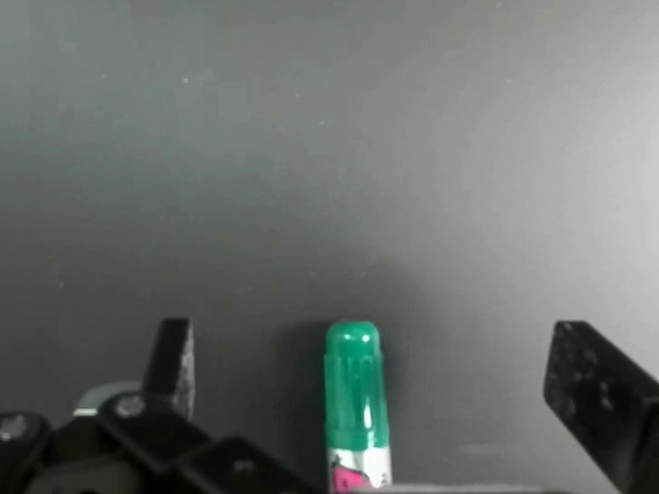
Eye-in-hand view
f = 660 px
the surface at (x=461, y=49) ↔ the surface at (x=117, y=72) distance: 3.9 inches
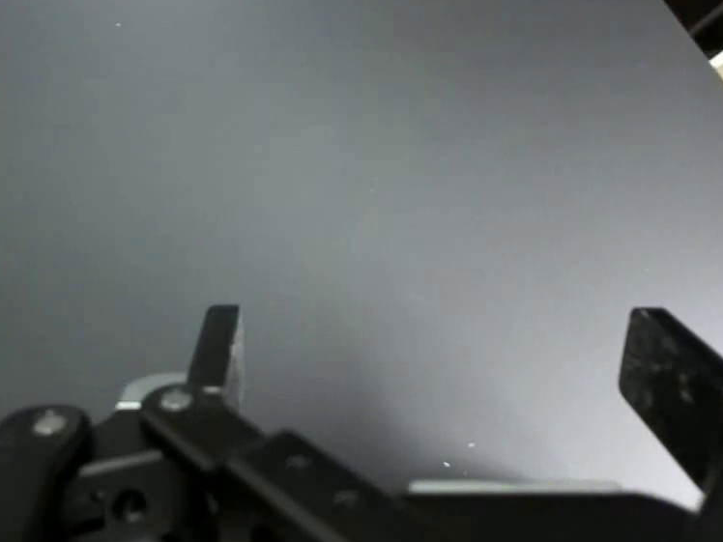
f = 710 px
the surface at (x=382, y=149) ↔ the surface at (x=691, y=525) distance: 9.8 inches
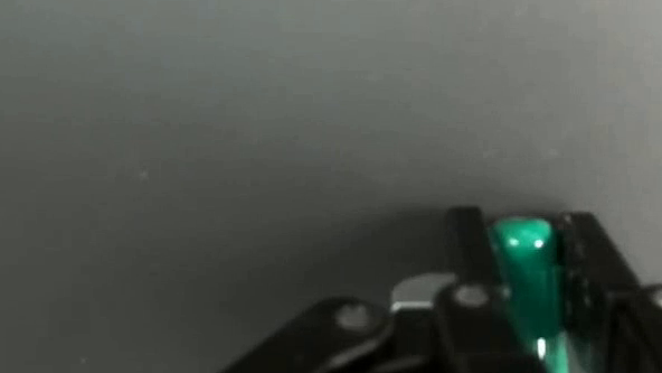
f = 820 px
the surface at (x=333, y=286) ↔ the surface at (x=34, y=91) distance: 3.0 inches
